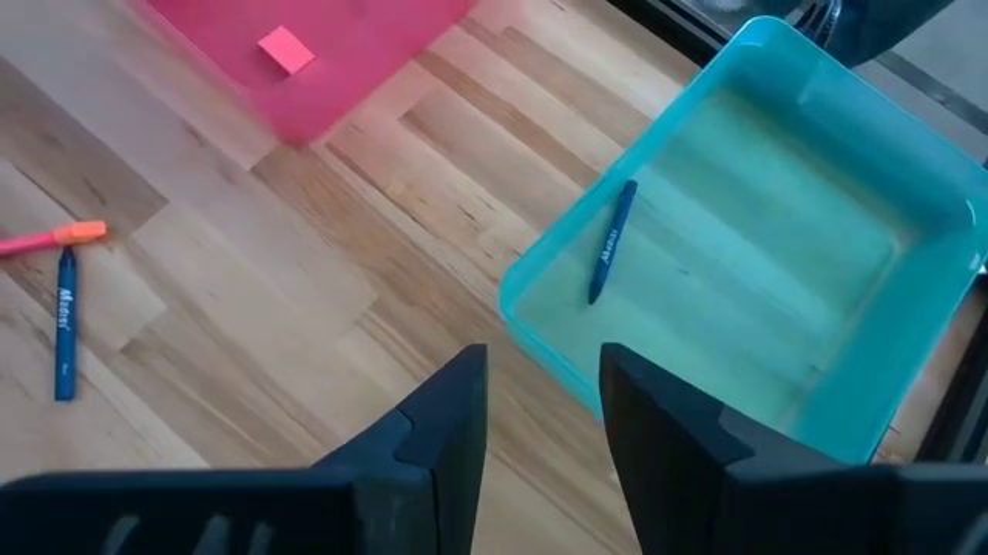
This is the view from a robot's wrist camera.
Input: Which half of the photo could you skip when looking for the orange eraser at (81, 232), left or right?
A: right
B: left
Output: A
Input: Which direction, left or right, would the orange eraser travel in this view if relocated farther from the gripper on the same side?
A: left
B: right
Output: A
